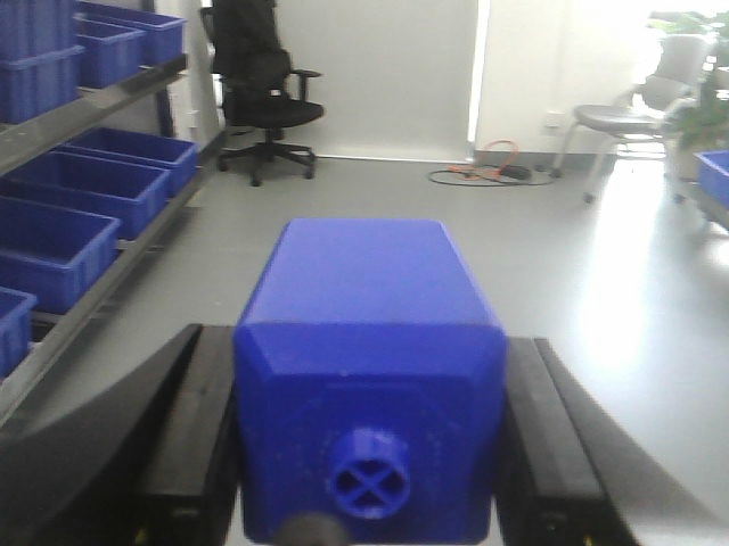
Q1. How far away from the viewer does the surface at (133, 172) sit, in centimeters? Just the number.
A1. 221.9

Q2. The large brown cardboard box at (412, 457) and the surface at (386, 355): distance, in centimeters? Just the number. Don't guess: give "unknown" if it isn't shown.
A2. unknown

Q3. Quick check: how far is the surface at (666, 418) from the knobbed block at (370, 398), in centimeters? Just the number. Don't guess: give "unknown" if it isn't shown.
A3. 175.9

